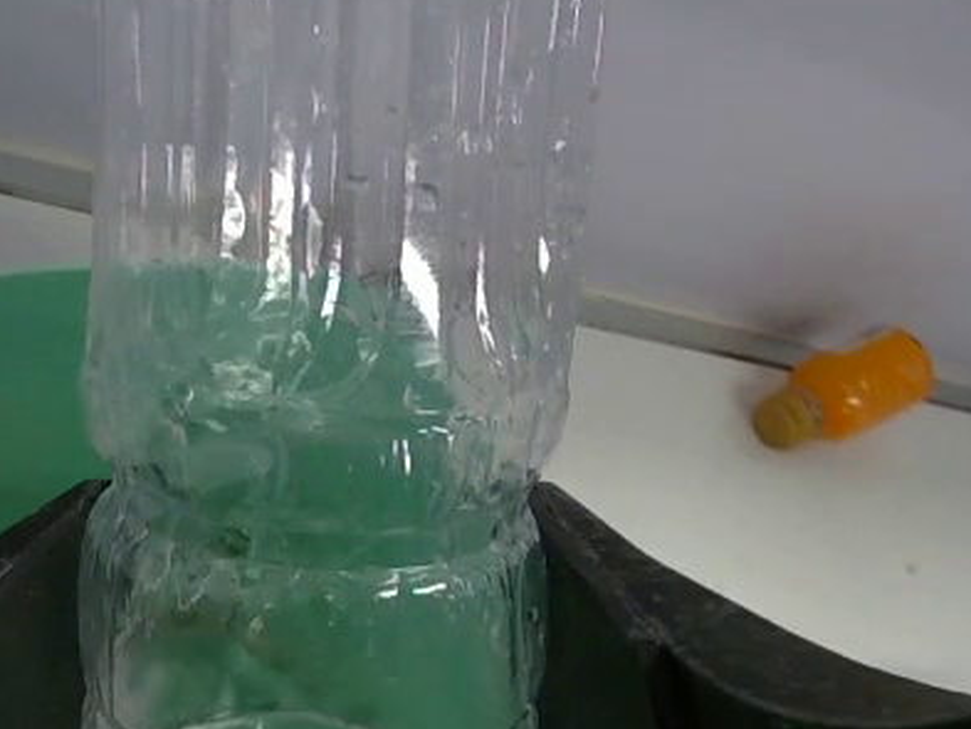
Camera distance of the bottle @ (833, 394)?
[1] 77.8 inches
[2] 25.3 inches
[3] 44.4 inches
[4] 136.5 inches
2
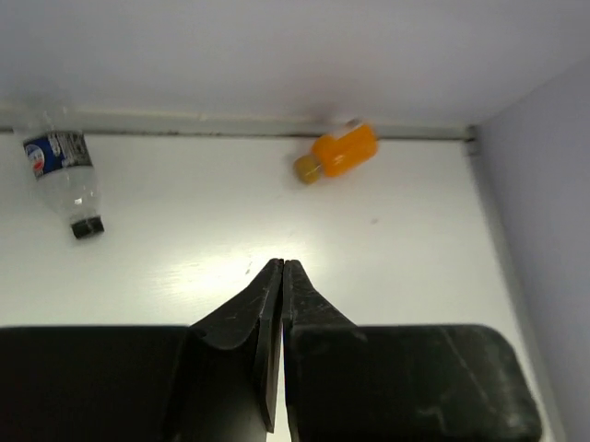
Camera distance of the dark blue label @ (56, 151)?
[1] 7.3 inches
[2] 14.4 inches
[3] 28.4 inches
2
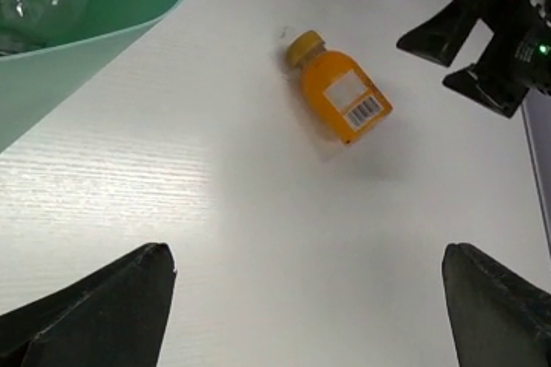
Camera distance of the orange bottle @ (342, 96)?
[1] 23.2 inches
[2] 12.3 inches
1
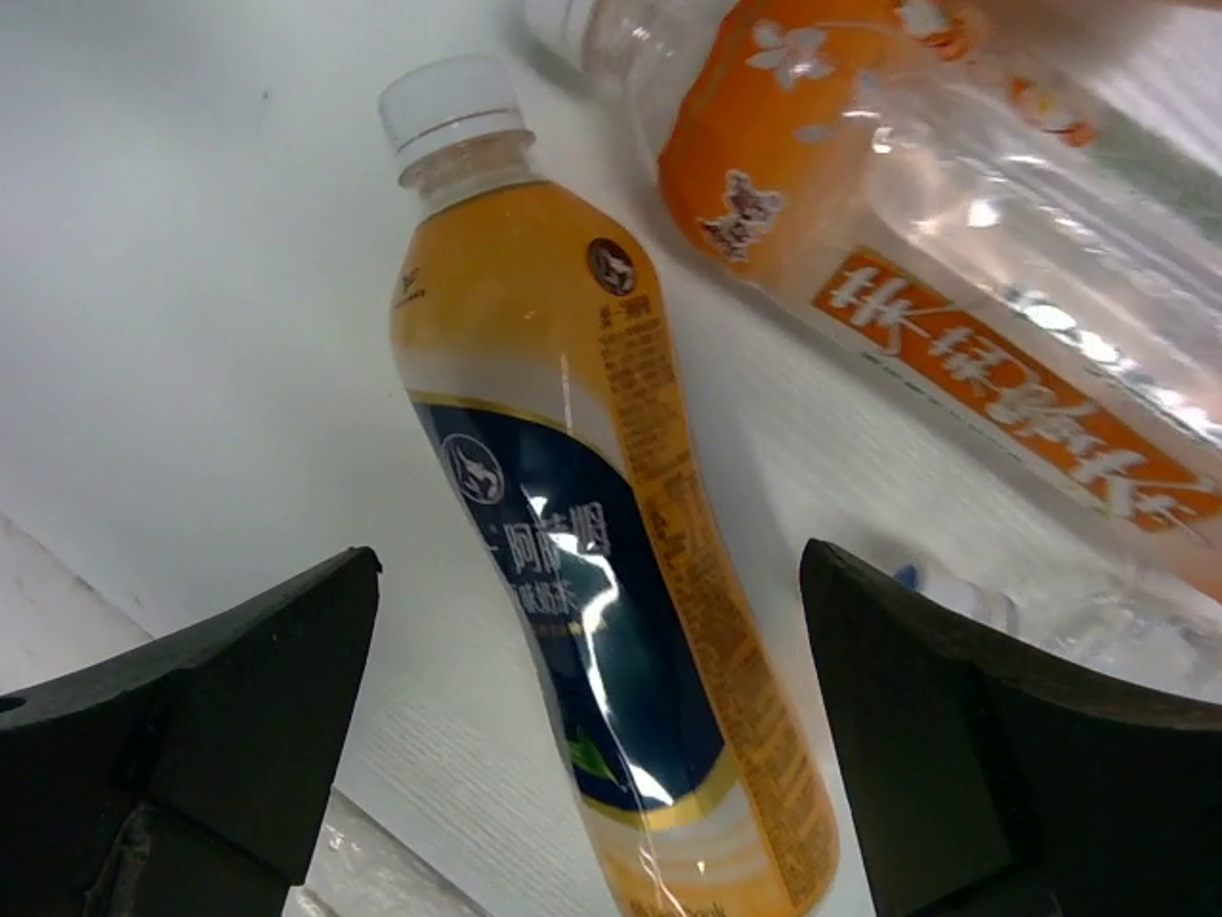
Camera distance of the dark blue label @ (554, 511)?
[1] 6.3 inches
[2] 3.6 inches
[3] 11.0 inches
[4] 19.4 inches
1
